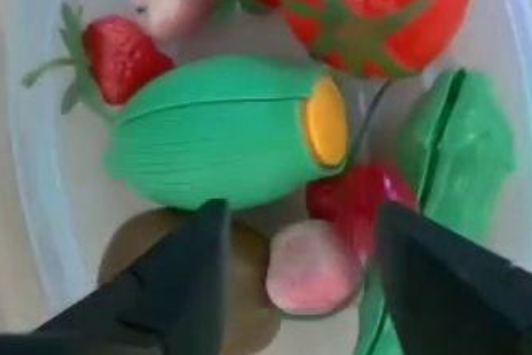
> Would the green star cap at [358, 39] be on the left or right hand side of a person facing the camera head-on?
left
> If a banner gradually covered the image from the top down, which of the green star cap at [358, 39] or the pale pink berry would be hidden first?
the green star cap
